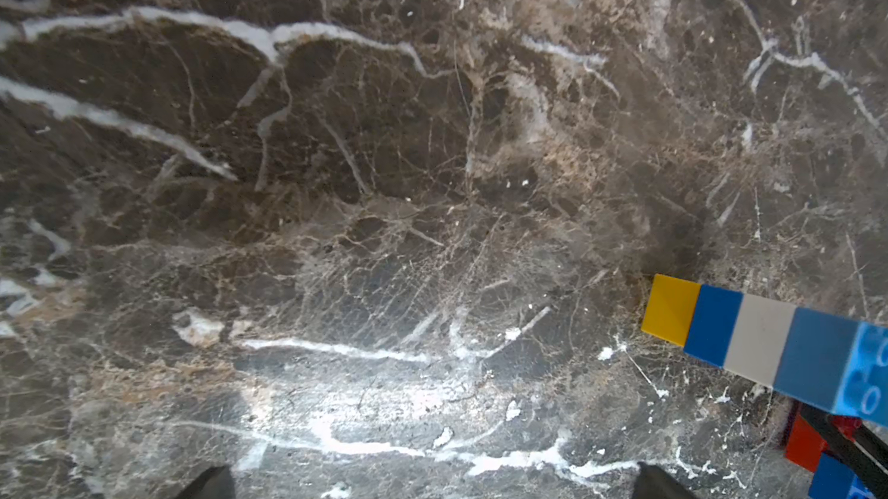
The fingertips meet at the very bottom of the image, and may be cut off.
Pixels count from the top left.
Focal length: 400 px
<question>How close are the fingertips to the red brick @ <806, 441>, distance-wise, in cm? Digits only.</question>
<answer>36.1</answer>
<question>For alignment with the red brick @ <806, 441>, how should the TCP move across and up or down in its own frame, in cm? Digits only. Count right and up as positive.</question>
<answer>28.6, -16.1</answer>
